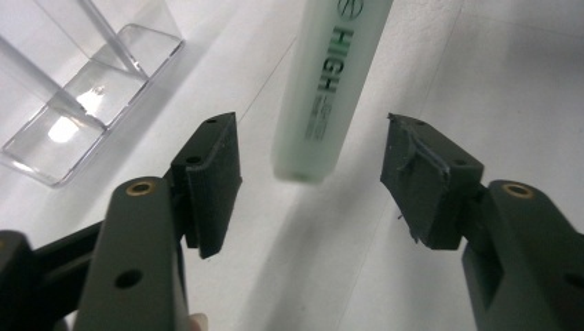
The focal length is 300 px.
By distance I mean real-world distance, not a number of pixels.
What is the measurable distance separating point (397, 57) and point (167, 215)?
168mm

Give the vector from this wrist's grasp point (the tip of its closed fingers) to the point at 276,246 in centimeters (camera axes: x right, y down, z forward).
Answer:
(-1.7, 3.0, 2.7)

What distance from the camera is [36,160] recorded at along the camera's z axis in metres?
0.18

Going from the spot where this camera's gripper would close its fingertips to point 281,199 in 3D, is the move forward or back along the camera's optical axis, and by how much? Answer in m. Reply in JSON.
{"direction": "forward", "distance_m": 0.037}

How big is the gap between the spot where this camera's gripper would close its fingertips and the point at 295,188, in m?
0.04

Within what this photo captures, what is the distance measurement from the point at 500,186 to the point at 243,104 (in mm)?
140

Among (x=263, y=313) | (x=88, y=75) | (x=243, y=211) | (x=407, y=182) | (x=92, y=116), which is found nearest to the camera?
(x=407, y=182)

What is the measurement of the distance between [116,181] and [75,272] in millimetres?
112

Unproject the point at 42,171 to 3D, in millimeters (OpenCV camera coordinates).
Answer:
(-148, 3, 175)

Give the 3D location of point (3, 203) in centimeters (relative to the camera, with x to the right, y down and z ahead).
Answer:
(-16.3, 2.1, 16.8)

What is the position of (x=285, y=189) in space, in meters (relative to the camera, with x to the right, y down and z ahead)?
(-0.003, 0.012, 0.152)

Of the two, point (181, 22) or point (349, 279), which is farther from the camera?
point (181, 22)

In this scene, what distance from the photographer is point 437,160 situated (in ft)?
0.27

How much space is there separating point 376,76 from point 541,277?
14.7 cm

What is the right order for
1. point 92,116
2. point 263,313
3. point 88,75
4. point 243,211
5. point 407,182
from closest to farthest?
point 407,182 < point 263,313 < point 243,211 < point 92,116 < point 88,75

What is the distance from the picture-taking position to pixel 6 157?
183 mm

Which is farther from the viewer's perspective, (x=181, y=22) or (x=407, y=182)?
(x=181, y=22)

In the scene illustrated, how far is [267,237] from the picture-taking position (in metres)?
0.14

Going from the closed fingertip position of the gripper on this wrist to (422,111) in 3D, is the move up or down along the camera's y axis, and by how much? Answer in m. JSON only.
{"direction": "up", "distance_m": 0.038}

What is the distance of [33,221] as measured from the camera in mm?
161

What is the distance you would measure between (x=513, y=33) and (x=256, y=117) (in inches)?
6.58

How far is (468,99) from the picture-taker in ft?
0.54

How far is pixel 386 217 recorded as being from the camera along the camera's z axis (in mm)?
141

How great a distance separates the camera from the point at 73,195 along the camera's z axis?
0.17 meters

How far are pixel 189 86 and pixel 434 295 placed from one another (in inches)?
6.98

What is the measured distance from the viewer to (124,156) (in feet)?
0.57

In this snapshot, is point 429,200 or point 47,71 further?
point 47,71
